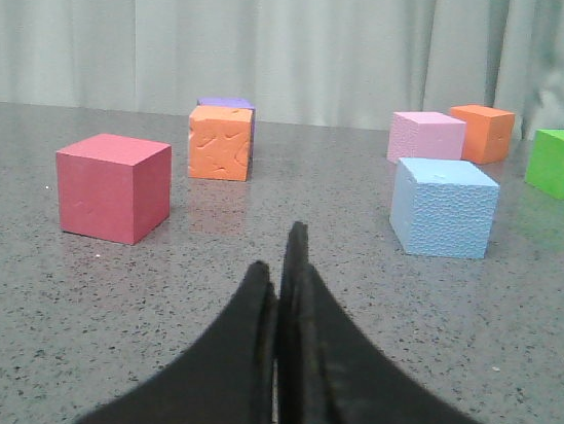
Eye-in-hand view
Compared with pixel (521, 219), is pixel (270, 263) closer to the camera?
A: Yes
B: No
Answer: A
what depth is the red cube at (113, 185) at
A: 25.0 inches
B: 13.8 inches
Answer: B
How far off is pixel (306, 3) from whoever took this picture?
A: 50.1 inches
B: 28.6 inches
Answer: B
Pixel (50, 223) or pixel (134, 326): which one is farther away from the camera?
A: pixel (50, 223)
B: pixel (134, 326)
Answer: A
